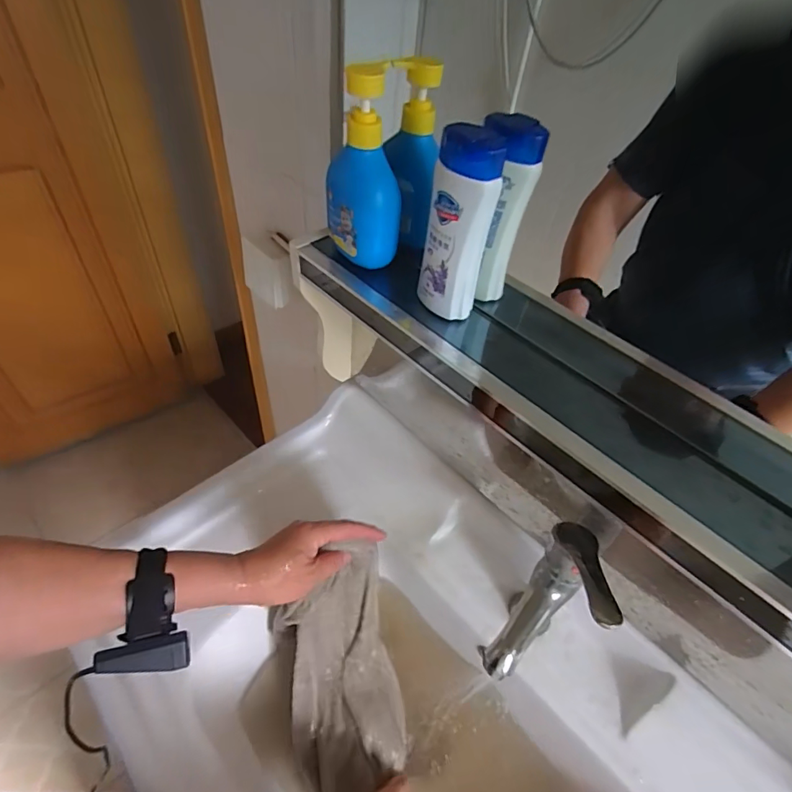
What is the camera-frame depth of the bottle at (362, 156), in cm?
43.4
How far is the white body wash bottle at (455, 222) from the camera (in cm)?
39.9
